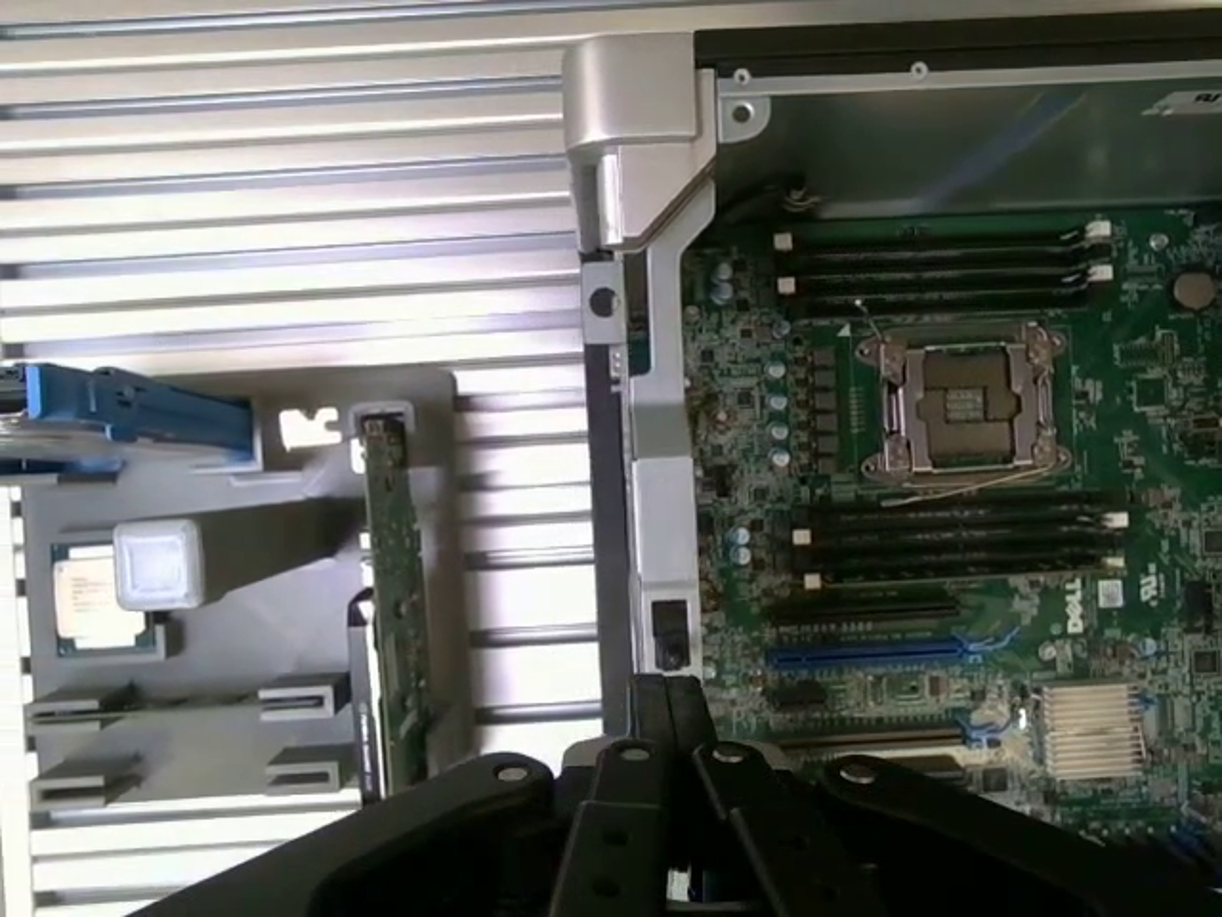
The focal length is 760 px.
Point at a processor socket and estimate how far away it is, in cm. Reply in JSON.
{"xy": [965, 400], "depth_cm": 35.8}
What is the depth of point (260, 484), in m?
0.373
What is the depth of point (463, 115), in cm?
38.0
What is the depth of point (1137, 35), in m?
0.212
